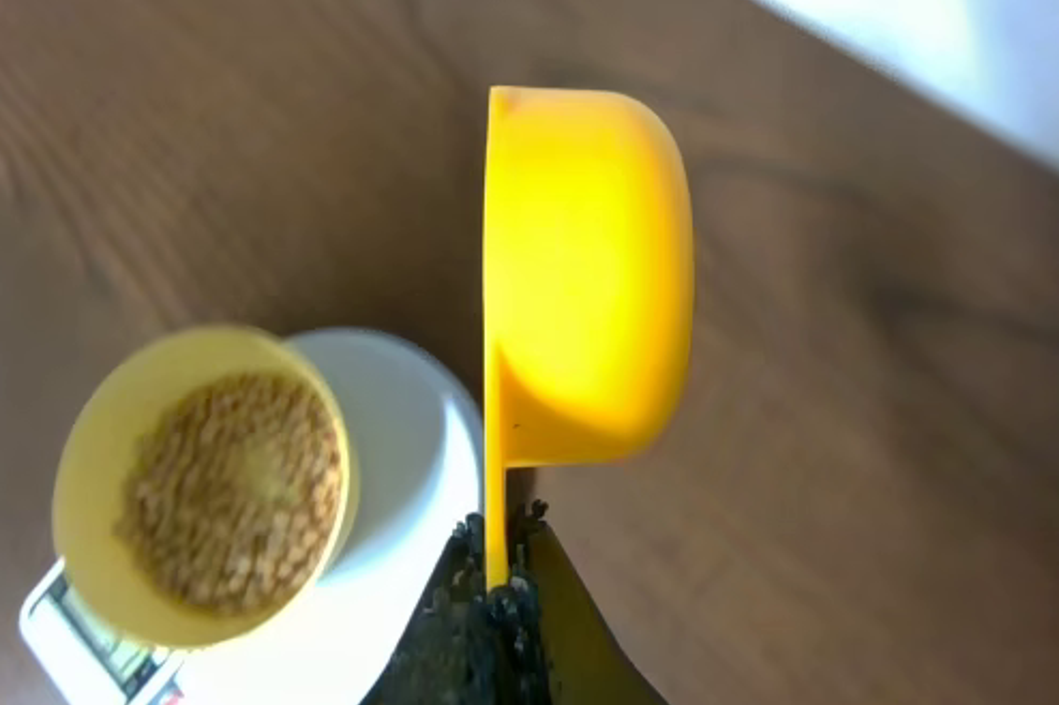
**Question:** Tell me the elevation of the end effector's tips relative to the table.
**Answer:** 0.228 metres

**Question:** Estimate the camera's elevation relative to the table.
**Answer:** 0.328 metres

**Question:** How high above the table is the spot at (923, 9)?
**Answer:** 0.048 metres

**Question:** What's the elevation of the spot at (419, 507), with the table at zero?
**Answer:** 0.041 metres

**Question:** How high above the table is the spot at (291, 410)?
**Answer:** 0.050 metres

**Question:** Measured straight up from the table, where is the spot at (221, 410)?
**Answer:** 0.049 metres

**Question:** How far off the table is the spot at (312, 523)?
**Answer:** 0.049 metres

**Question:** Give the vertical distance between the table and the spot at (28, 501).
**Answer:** 0.000 metres

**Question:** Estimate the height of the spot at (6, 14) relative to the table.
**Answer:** 0.000 metres

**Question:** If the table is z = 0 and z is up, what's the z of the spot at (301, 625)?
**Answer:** 0.038 metres

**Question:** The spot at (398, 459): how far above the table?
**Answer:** 0.041 metres

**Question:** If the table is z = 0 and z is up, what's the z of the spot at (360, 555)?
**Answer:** 0.041 metres

